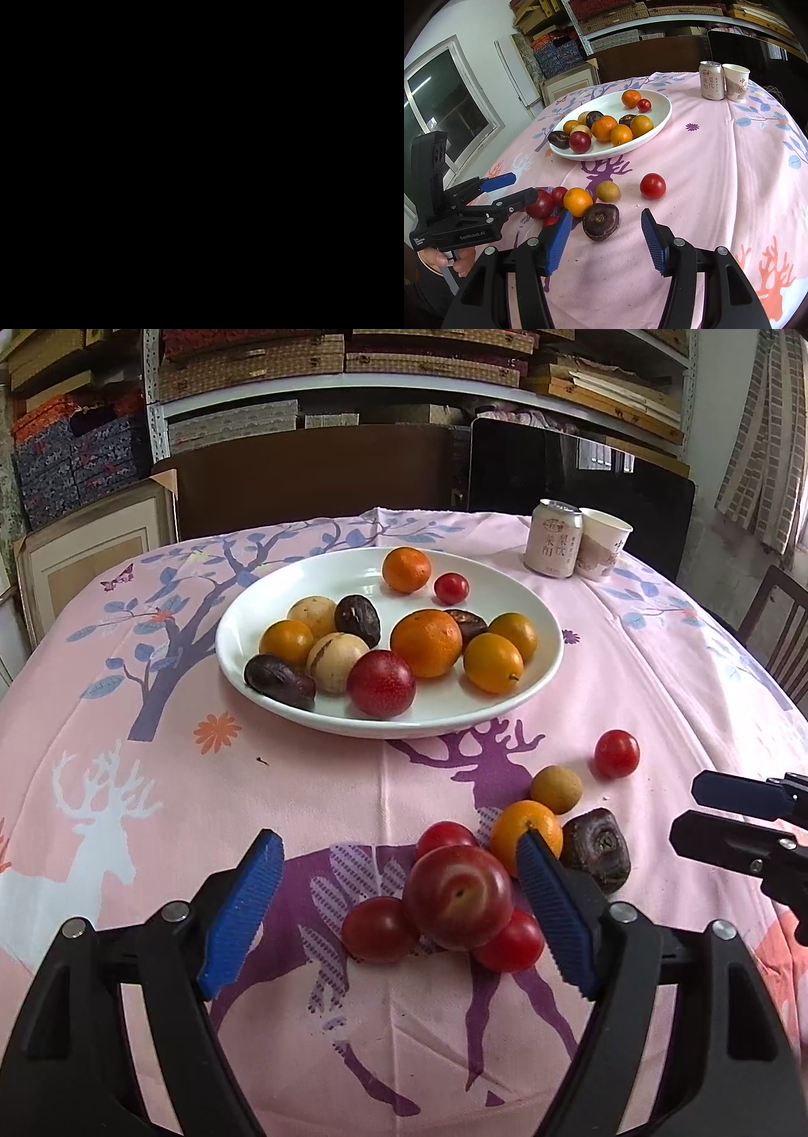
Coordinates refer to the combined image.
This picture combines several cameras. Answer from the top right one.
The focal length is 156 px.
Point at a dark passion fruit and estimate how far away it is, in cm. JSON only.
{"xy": [601, 221], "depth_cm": 16.1}
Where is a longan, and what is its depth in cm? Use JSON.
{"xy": [608, 190], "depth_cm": 18.4}
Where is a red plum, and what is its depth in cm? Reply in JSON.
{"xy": [540, 205], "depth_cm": 17.3}
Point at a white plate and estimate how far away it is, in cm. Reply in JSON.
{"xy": [657, 111], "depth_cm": 28.7}
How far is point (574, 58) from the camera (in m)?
1.100
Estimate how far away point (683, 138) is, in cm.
22.8
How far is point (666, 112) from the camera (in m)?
0.246
